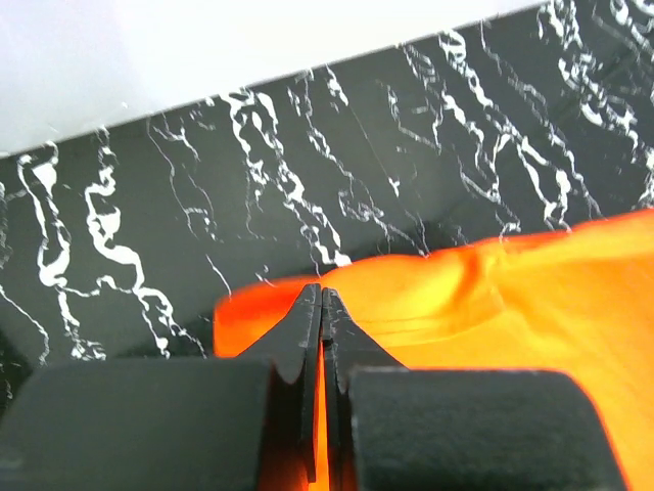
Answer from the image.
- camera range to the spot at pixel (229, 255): 11.6 inches
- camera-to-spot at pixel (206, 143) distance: 12.6 inches
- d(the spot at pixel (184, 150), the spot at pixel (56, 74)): 3.7 inches
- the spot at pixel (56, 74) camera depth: 10.0 inches
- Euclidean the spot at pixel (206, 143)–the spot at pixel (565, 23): 15.7 inches
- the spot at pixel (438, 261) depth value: 12.0 inches
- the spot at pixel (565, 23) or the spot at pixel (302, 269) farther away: The spot at pixel (565, 23)
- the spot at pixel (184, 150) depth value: 12.4 inches
